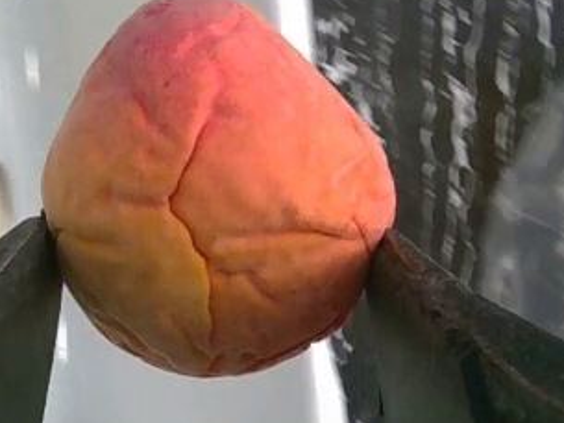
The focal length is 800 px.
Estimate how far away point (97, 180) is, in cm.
12.1
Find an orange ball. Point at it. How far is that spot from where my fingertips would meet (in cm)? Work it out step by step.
Where the fingertips would meet: pixel (211, 230), depth ≈ 14.9 cm
Orange ball: pixel (217, 187), depth ≈ 11.7 cm
Forward = object depth - fingertip depth = 11.7 - 14.9 = -3.2 cm
Right of the fingertips ≈ 0.1 cm
Down from the fingertips ≈ -1.0 cm
Total distance = sqrt(forward^2 + right^2 + down^2) = sqrt((-3.2)^2 + 0.1^2 + (-1.0)^2) = 3.4 cm
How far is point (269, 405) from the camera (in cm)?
28.9
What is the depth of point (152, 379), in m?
0.34
